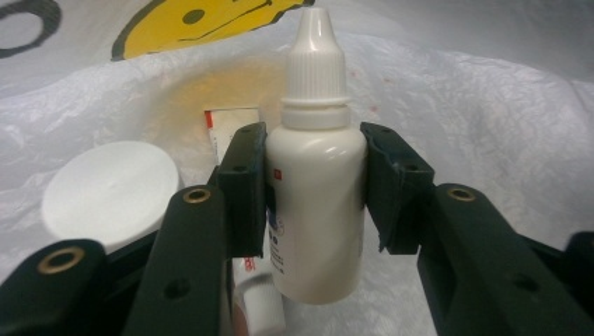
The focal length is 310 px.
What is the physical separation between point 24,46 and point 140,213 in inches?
7.64

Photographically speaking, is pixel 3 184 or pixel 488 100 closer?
pixel 3 184

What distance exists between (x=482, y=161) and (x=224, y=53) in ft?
0.622

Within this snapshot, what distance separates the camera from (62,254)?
0.198 feet

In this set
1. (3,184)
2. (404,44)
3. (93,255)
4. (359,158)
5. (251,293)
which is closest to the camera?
(93,255)

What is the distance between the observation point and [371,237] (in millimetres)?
151

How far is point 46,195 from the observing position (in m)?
0.093

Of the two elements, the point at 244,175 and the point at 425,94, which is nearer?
the point at 244,175

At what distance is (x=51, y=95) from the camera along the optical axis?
181mm

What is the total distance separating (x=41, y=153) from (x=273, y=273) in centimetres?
13.9

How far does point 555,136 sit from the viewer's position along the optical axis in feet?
0.560

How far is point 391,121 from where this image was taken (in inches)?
7.96

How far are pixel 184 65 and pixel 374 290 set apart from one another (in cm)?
18.7

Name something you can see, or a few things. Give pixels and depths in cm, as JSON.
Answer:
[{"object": "round white lid", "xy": [108, 192], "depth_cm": 9.6}, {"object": "small white bottle", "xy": [315, 182], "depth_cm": 9.1}]

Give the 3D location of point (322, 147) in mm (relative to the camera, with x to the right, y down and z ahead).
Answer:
(8, -6, 89)

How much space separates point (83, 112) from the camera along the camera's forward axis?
176 millimetres

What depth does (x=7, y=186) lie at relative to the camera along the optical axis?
14.4 cm

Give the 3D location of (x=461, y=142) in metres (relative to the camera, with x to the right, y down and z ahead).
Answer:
(0.105, -0.017, 0.194)
